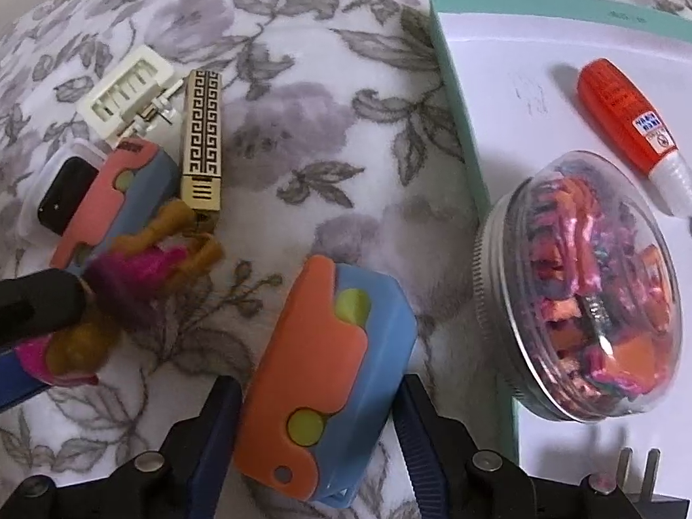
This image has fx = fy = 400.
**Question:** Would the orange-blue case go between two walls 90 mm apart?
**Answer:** yes

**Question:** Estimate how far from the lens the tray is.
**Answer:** 123 mm

